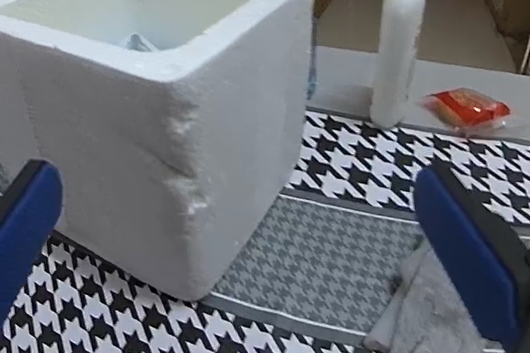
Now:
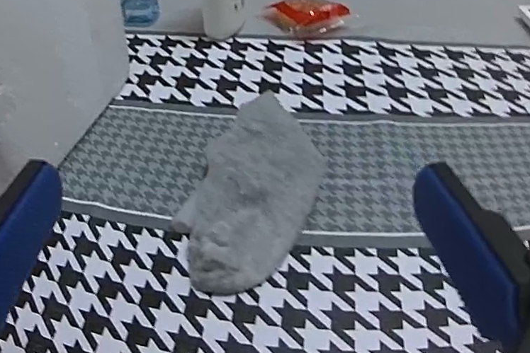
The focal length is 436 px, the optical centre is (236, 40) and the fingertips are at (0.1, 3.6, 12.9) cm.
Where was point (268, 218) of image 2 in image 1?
[457, 338]
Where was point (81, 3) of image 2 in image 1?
[282, 92]
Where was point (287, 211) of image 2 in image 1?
[474, 332]
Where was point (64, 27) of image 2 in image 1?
[267, 121]
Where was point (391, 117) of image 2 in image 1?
out of view
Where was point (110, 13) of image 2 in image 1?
[299, 99]
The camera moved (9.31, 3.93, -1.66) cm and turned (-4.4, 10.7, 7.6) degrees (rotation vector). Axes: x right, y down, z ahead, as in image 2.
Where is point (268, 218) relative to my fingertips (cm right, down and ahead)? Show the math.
Same point in image 1: (457, 338)
Lens distortion: too large to triangulate
Estimated depth: about 23.7 cm
Right of the camera: about 1.8 cm
Down from the camera: about 10.3 cm
Offset = (right, down, depth) - fingertips = (1.8, 10.3, 23.7) - (0.1, 3.6, 12.9) = (1.7, 6.7, 10.8) cm
Would the fingertips close on that exact spot? no
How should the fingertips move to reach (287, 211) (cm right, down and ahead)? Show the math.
Same point in image 1: (474, 332)
Lens distortion: too large to triangulate
Estimated depth: about 23.6 cm
Right of the camera: about 2.9 cm
Down from the camera: about 9.9 cm
Offset = (right, down, depth) - fingertips = (2.9, 9.9, 23.6) - (0.1, 3.6, 12.9) = (2.8, 6.3, 10.7) cm
Would the fingertips close on that exact spot? no
